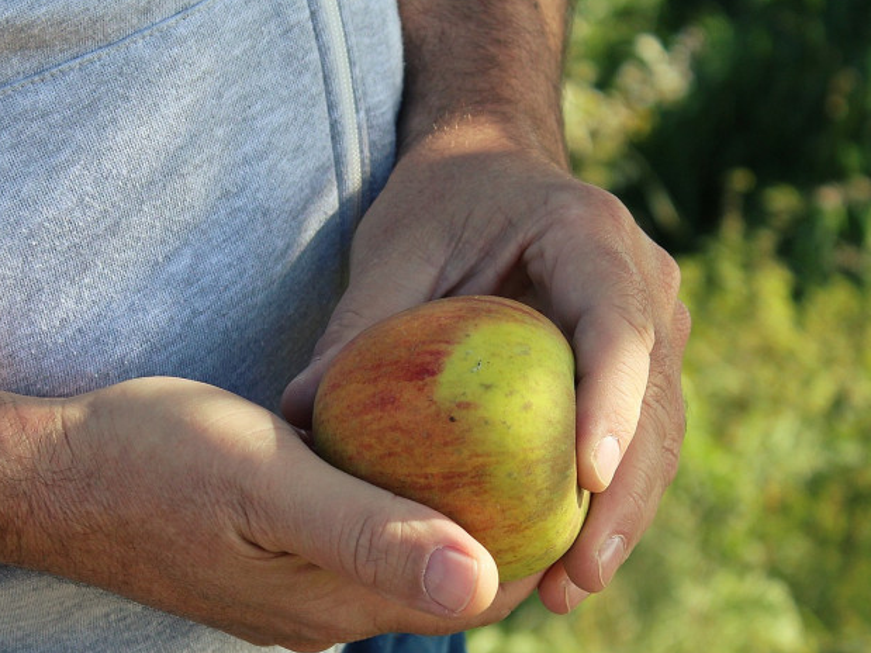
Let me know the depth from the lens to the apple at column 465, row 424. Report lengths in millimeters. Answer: 466
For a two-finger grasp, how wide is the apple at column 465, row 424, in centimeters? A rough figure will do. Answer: 8
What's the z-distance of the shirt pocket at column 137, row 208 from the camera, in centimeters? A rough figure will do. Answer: 49
